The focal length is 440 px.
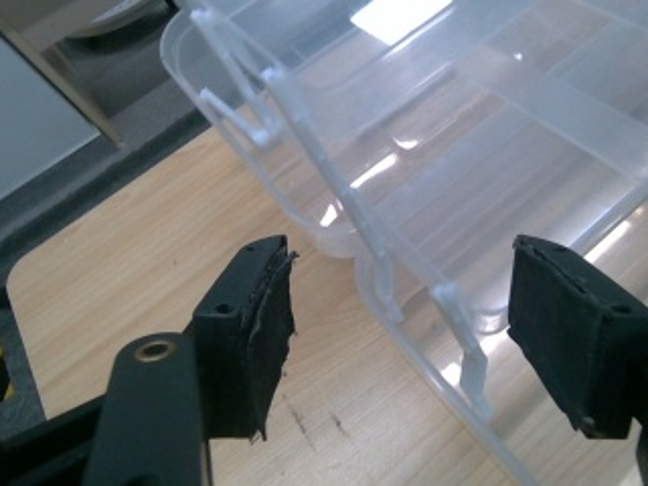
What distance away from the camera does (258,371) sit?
79 millimetres

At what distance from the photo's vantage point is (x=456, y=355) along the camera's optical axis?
276mm

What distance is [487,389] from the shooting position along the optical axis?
262 millimetres

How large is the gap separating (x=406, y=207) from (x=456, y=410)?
0.148m

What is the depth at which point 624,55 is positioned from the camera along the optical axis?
34.6 centimetres

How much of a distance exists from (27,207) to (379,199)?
1.345 metres

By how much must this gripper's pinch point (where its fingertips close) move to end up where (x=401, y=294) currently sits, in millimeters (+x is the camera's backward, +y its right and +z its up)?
(-193, 37, -30)

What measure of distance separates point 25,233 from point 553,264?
150.4 cm

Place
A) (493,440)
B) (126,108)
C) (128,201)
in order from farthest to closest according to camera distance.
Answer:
(126,108)
(128,201)
(493,440)

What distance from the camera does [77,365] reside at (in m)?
0.346

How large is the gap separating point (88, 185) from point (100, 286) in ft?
3.580

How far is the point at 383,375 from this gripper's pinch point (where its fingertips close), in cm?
19.1

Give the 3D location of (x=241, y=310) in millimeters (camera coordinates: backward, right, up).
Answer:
(-74, -13, -11)

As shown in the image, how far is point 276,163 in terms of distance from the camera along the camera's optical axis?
1.286 feet

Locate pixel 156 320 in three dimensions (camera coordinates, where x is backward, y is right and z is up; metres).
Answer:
(-0.347, -0.128, -0.060)

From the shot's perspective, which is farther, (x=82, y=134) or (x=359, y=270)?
(x=82, y=134)

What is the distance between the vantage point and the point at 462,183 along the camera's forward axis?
33.1 centimetres

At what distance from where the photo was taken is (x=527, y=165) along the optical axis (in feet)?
1.063

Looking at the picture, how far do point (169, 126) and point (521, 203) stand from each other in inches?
49.55

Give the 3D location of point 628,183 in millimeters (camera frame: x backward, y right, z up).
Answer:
(-296, 217, 43)

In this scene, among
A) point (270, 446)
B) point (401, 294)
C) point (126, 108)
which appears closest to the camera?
point (270, 446)

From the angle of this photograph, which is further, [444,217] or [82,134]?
[82,134]

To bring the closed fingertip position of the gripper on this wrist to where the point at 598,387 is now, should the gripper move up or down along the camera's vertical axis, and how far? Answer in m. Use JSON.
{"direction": "down", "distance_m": 0.018}

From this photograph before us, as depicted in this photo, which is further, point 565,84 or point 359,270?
point 565,84

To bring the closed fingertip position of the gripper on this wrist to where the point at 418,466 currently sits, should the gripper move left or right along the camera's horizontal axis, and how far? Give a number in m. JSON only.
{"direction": "right", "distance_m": 0.037}

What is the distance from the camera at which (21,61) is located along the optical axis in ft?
3.608

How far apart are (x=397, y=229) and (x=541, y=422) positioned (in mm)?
155
